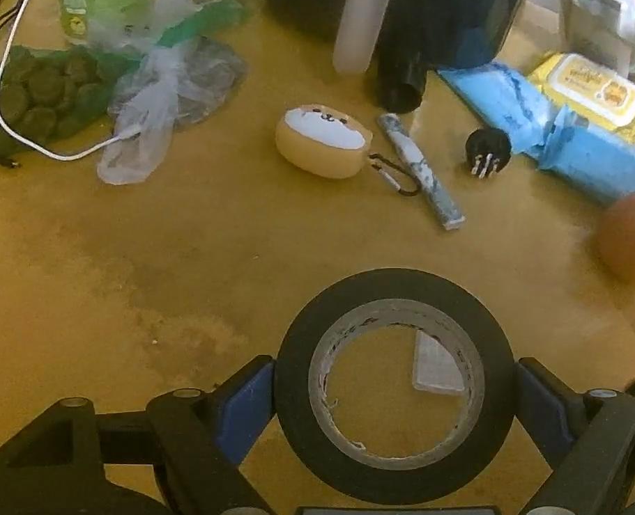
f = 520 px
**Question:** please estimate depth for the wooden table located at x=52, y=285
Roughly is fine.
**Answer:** 309 millimeters

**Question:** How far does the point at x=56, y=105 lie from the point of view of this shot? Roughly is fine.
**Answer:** 353 millimeters

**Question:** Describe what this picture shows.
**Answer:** A gripper holds a roll of black tape above a brownish-yellow tabletop, with a small animal-faced case, plastic bags, blue and yellow packets and other small items further back.

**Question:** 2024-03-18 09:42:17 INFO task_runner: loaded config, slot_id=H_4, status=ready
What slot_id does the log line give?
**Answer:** The slot_id is H_4.

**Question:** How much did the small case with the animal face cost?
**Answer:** Can't tell from the photo.

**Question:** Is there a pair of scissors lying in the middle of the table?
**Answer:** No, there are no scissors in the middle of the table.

